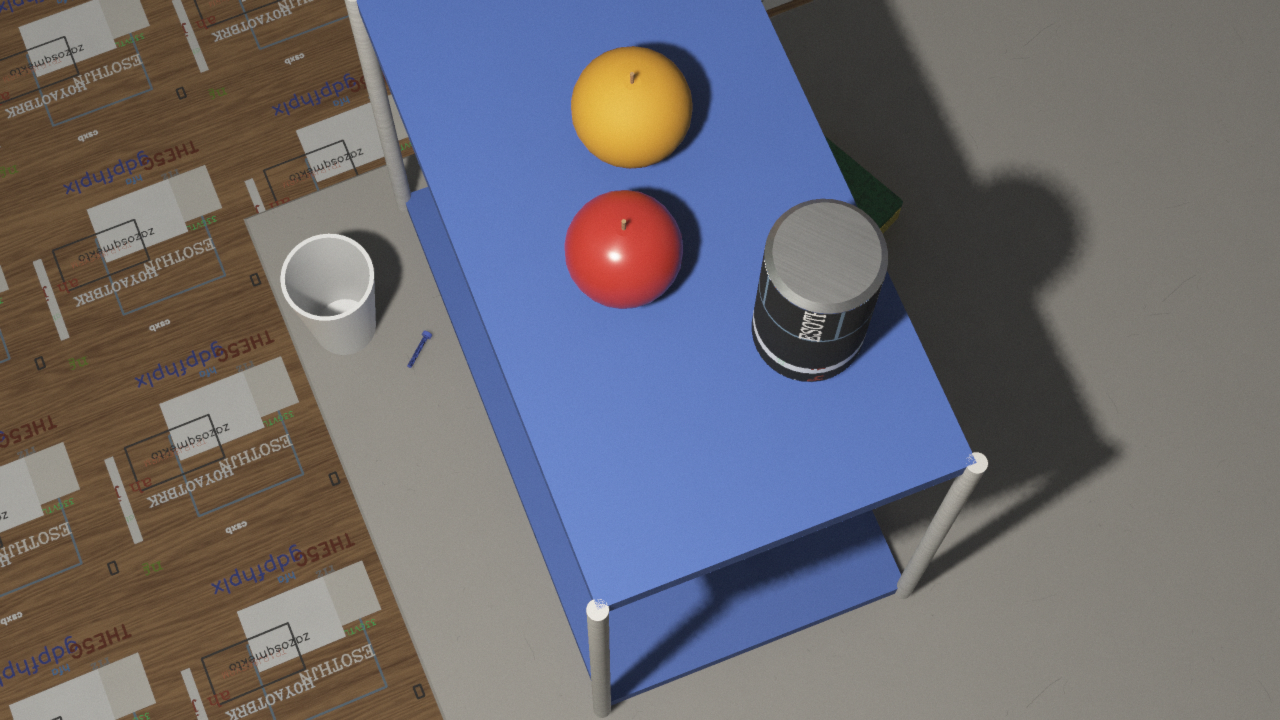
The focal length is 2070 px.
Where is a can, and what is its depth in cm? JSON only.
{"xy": [818, 289], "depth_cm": 109.3}
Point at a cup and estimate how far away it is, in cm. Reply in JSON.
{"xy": [332, 290], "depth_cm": 154.9}
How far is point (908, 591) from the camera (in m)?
1.475
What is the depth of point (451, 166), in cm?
124.7
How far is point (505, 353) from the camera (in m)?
1.209
